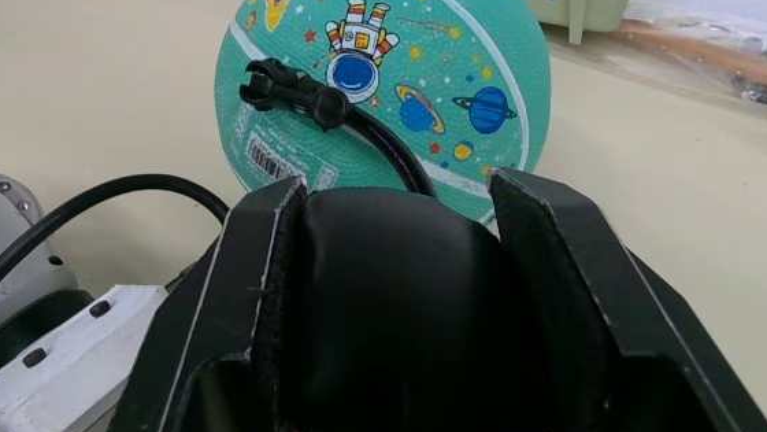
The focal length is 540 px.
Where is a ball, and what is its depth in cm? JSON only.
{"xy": [397, 15], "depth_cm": 21.6}
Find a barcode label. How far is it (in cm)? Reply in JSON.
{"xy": [260, 155], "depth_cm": 23.5}
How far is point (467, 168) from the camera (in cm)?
22.3
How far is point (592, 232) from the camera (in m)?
0.07
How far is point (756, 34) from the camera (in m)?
0.50
